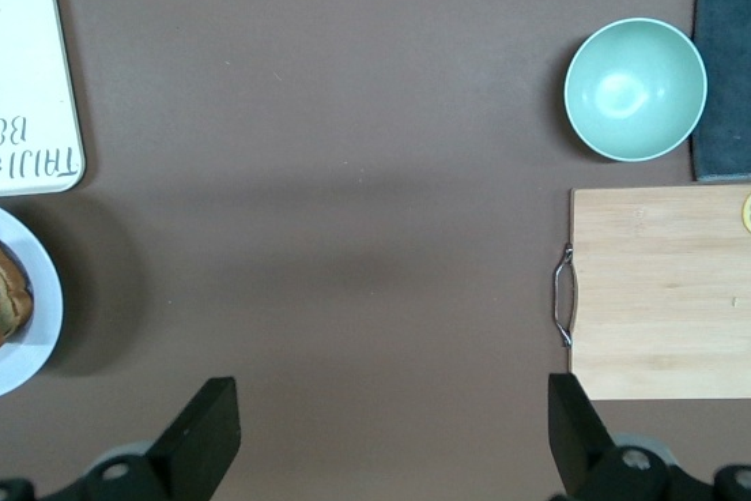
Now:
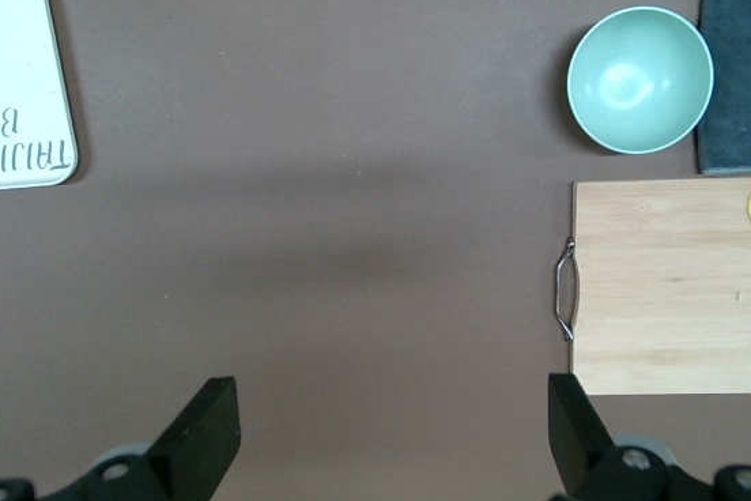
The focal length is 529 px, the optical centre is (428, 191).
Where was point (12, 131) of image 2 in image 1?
[21, 139]
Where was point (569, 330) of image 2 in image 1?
[567, 335]
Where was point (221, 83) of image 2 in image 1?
[225, 92]
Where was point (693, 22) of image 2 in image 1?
[687, 33]
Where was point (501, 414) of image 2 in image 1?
[500, 419]
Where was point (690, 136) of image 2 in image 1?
[685, 144]
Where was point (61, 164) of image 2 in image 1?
[69, 171]
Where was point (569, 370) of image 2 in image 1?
[568, 372]
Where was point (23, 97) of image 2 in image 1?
[32, 105]
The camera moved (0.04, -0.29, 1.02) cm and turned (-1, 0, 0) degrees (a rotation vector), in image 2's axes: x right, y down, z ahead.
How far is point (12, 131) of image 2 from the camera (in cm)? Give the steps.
In image 1: (21, 139)
Lens distortion: small
Corrected for the turn = (21, 139) rotated by (1, 0, 0) degrees = (20, 130)
Shift in x = 20 − 12 = 8 px, too small to triangulate
Depth by eye ≈ 56.2 cm
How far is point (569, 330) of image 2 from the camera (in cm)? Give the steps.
In image 1: (567, 335)
Lens distortion: small
Corrected for the turn = (567, 335) rotated by (1, 0, 0) degrees = (566, 325)
Shift in y = 325 − 330 = -5 px, too small to triangulate
Depth by eye ≈ 57.2 cm
